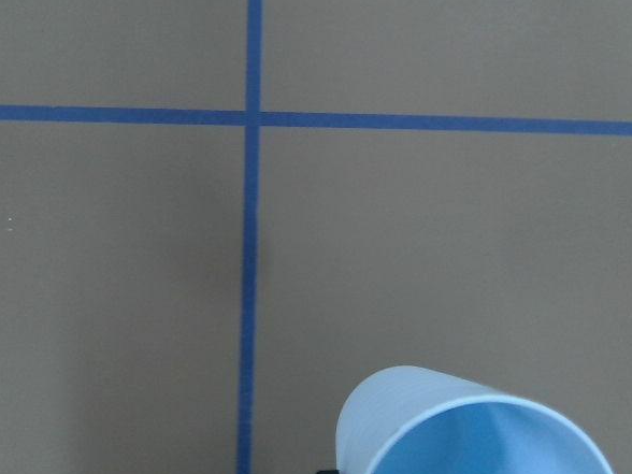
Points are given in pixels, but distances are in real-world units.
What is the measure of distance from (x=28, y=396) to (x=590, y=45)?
0.46m

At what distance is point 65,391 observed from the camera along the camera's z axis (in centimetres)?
33.6

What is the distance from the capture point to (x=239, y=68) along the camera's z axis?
340 millimetres

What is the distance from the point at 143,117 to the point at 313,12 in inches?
5.41

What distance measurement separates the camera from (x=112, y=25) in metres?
0.33

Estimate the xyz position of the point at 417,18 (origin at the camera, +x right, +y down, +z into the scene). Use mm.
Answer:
(71, -153, 350)

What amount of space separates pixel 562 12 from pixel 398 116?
0.14 meters

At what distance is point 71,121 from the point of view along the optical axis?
0.33 m

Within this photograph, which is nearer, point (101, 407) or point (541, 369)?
point (101, 407)

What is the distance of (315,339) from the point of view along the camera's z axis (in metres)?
0.35

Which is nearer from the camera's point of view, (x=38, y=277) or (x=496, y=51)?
(x=38, y=277)

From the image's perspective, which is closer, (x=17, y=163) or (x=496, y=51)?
(x=17, y=163)

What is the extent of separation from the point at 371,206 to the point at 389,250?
1.32 inches

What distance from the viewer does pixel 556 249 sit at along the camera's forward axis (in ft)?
1.19

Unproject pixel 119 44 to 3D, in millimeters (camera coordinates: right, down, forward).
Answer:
(-133, -130, 334)

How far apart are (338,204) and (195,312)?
0.12m

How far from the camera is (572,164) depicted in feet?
1.19

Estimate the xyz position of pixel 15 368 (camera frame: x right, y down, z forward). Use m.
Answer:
(-0.202, 0.088, 0.333)

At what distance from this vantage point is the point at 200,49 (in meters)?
0.34

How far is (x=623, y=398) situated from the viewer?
369 millimetres

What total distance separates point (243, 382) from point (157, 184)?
0.15 meters
